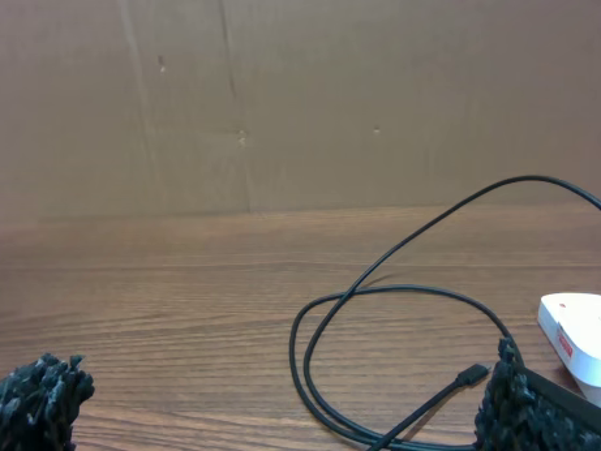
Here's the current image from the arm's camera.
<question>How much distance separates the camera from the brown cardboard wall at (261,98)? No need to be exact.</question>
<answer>about 59 centimetres</answer>
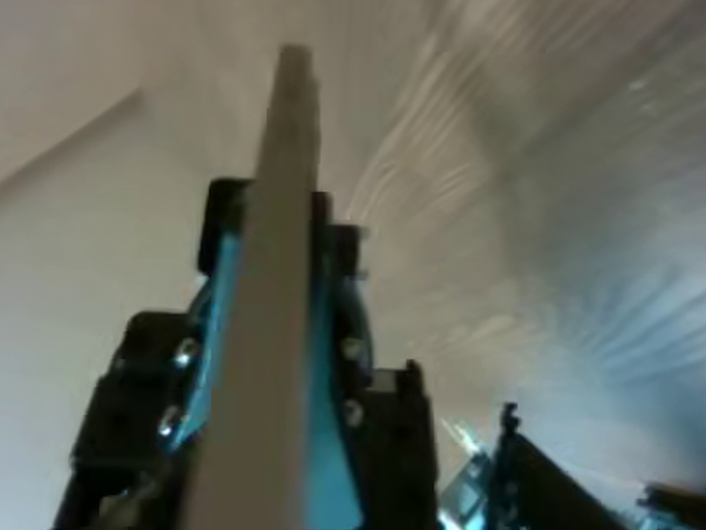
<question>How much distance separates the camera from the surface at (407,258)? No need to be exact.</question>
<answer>about 53 centimetres</answer>
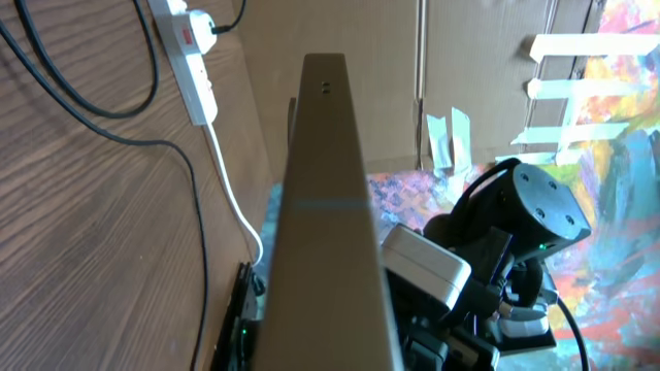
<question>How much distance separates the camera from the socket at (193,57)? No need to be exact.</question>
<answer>about 46 centimetres</answer>
